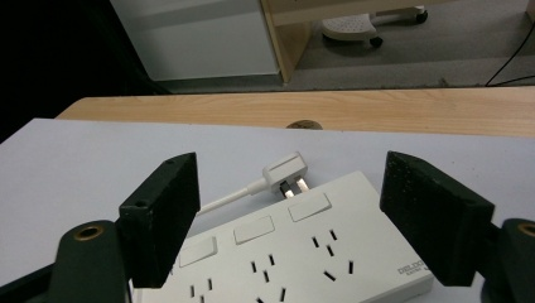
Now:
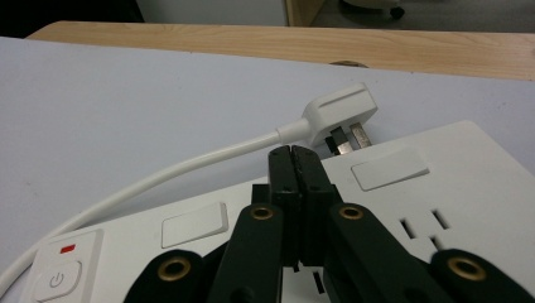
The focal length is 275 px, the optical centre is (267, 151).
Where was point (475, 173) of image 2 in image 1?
[356, 205]
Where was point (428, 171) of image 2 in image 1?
[331, 206]
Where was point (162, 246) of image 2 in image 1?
[179, 266]
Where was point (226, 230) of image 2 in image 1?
[215, 253]
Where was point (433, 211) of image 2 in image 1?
[330, 230]
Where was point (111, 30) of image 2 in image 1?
[126, 104]
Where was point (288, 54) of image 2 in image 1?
[263, 117]
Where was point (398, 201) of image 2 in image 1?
[312, 226]
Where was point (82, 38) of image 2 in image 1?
[104, 112]
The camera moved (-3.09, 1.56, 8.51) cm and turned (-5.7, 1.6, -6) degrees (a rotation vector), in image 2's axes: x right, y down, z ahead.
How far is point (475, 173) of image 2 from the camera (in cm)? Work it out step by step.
Same point in image 1: (356, 205)
Lens distortion: small
Corrected for the turn = (356, 205) rotated by (5.7, -1.6, 6) degrees = (342, 185)
Shift in x = 342 - 475 = -133 px
Pixels from centre = 342 - 267 = 75 px
Depth = (focal length * move right - pixels from centre * move ahead) / shift = (275 * (-3.09) - 75 * 8.51) / (-133) = (-849.75 - 638.25) / (-133) = -1488 / (-133) = 11.2 cm
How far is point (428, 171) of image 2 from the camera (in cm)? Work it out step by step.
Same point in image 1: (331, 206)
Lens distortion: small
Corrected for the turn = (331, 206) rotated by (5.7, -1.6, 6) degrees = (317, 184)
Shift in x = 317 - 428 = -111 px
Pixels from centre = 317 - 267 = 50 px
Depth = (focal length * move right - pixels from centre * move ahead) / shift = (275 * (-3.09) - 50 * 8.51) / (-111) = (-849.75 - 425.5) / (-111) = -1275.25 / (-111) = 11.5 cm
